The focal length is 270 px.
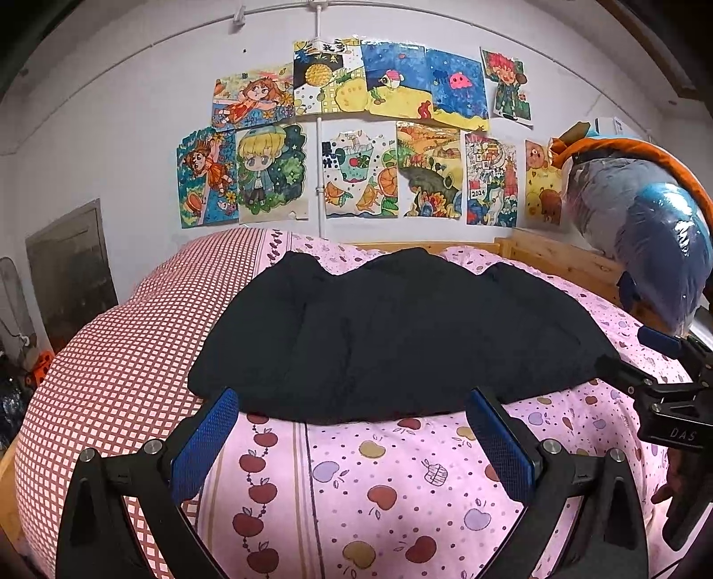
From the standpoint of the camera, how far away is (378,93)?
75.0 centimetres

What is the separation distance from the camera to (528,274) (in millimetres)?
431

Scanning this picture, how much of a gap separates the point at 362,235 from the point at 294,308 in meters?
0.74

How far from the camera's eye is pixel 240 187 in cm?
84.7

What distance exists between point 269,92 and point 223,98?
0.586 ft

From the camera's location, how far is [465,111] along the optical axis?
0.79m

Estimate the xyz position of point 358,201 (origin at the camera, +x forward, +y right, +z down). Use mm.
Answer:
(916, 20, -377)

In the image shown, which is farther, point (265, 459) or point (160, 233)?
point (160, 233)

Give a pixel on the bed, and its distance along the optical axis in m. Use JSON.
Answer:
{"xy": [388, 486], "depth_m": 0.160}

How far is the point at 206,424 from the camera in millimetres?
81

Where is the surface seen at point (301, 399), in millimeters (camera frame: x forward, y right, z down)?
(207, -40, 71)

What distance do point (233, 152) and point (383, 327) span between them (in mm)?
907

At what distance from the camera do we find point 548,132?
821 millimetres

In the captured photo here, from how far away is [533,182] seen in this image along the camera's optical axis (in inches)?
36.21

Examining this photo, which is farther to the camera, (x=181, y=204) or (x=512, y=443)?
(x=181, y=204)

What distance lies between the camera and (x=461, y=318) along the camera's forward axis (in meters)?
0.25

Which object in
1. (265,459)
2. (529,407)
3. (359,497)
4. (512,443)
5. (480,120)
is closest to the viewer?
(512,443)

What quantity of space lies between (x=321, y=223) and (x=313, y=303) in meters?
0.72
